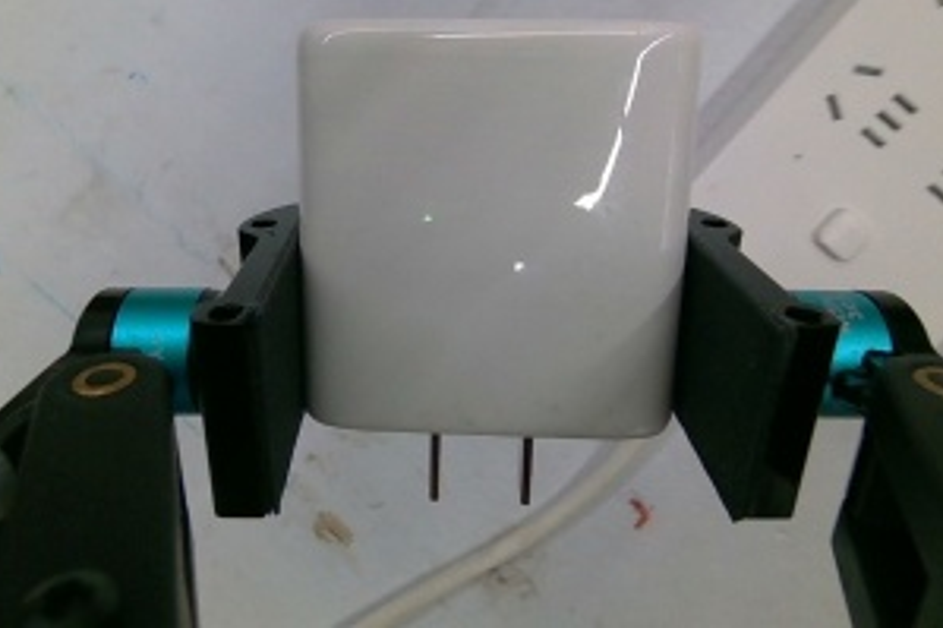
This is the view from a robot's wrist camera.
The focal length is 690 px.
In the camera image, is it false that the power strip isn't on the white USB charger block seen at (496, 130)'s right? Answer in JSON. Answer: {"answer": "yes"}
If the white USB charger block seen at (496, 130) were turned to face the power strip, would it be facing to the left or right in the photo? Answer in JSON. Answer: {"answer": "right"}
